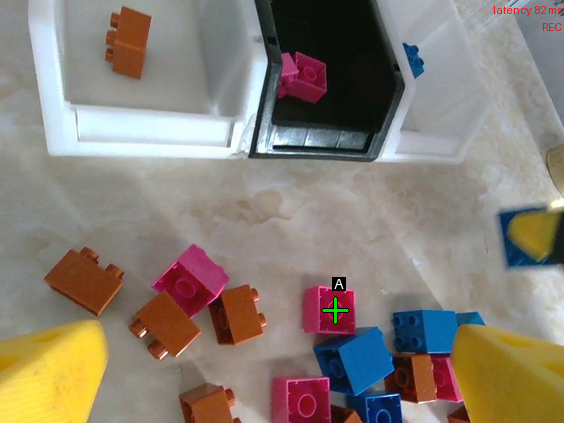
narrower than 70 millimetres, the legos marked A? yes
